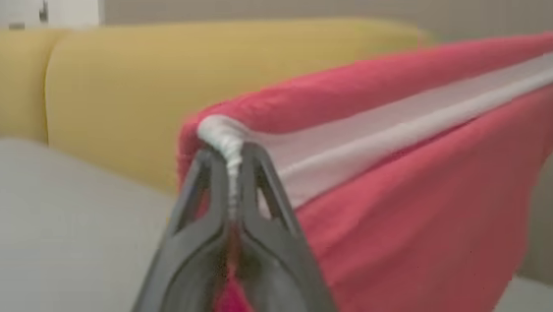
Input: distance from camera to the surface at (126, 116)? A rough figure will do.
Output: roughly 110 cm
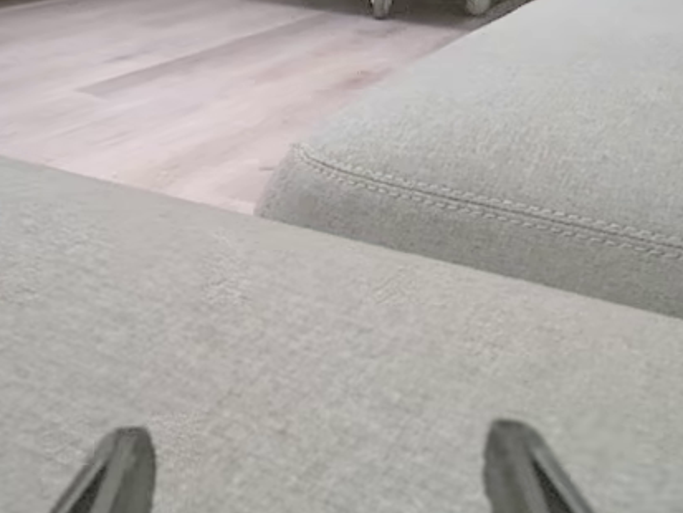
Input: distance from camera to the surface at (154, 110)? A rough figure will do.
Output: roughly 168 cm
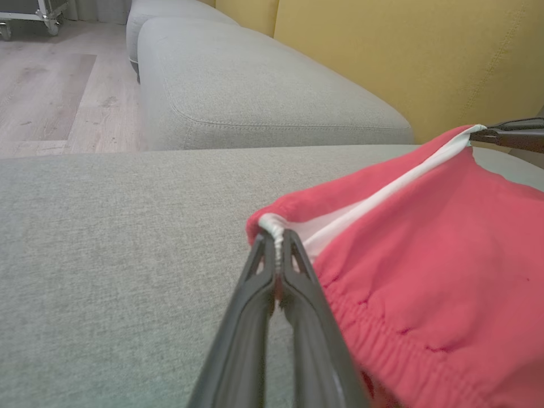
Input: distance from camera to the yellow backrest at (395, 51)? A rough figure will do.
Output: roughly 74 cm
